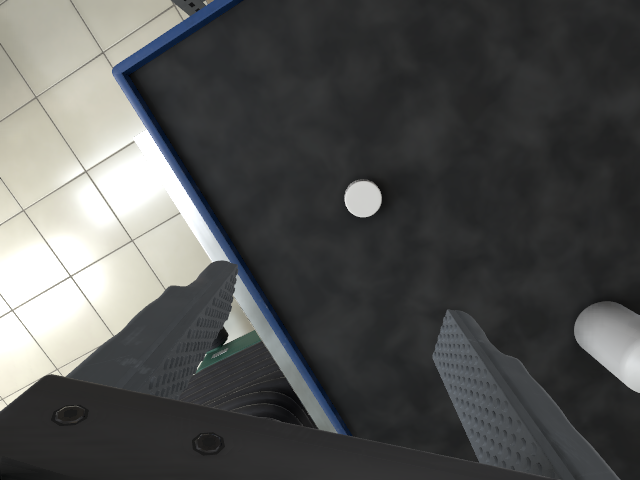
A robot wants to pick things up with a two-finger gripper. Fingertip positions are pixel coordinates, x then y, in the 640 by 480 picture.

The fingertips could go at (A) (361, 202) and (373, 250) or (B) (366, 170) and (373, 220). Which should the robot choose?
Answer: B

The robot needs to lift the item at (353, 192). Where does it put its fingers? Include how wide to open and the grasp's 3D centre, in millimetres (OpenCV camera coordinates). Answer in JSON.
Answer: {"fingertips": [[335, 209], [389, 184]], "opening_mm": 55, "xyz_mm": [40, -41, 400]}

